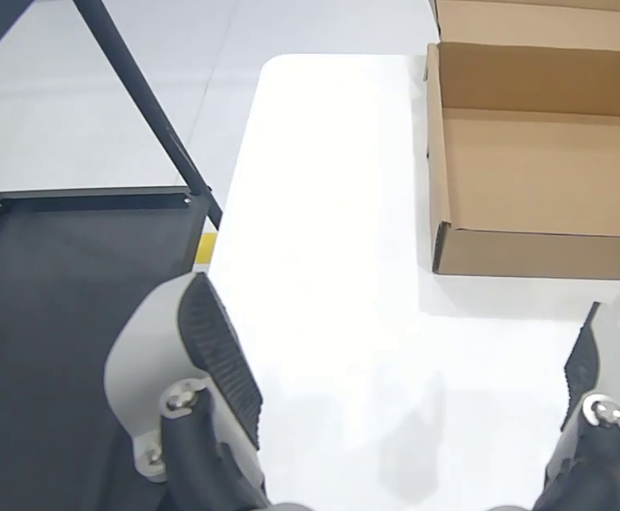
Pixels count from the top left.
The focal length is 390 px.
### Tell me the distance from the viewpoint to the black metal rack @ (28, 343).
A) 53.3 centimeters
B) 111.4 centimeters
A

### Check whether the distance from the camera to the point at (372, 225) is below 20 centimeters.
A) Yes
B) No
B

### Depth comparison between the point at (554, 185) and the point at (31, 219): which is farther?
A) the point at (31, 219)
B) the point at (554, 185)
A

